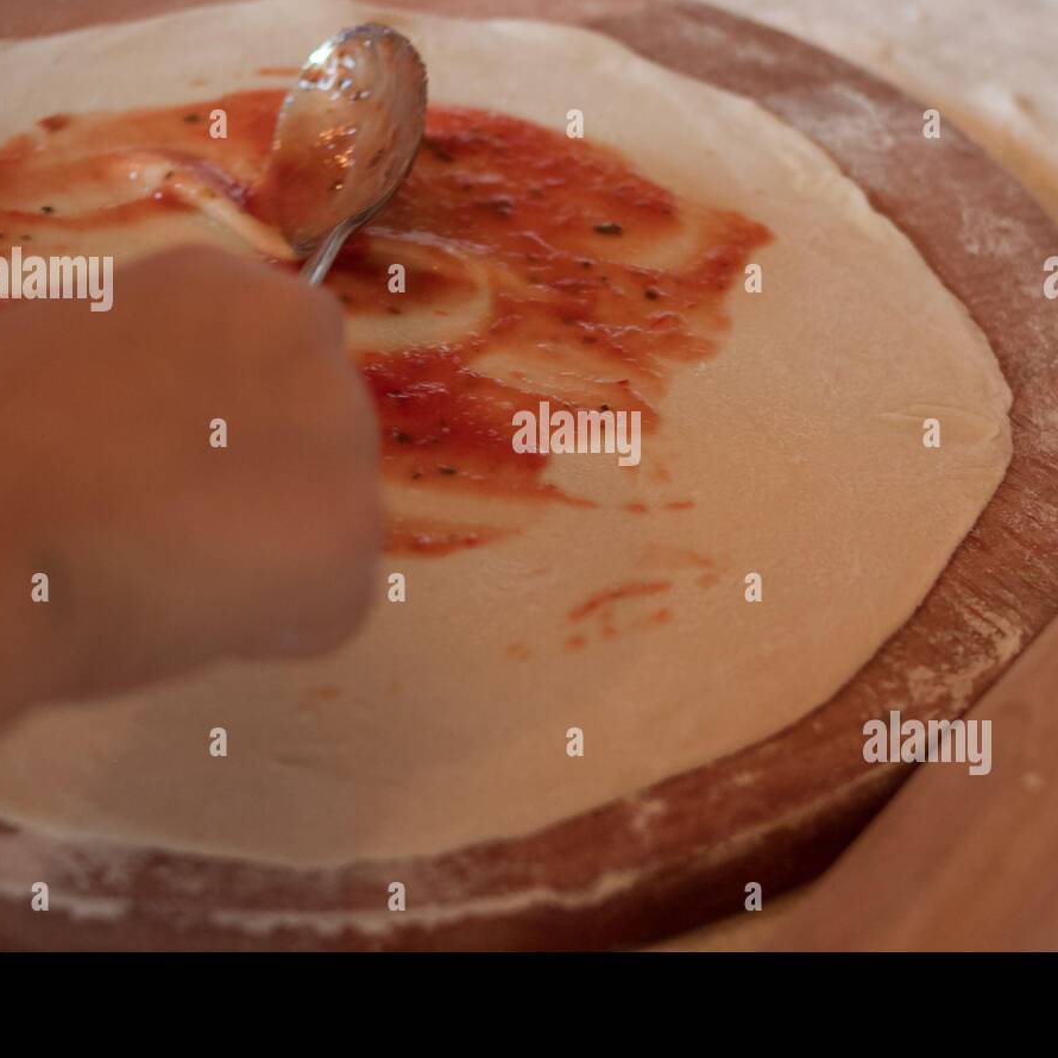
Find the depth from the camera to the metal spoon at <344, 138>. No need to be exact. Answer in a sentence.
The estimated depth of the metal spoon at <344, 138> from the camera is 57 centimeters.
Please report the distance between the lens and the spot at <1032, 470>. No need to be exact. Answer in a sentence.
Looking through the camera, the spot at <1032, 470> is about 53 centimeters away.
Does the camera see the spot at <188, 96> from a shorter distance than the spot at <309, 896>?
no
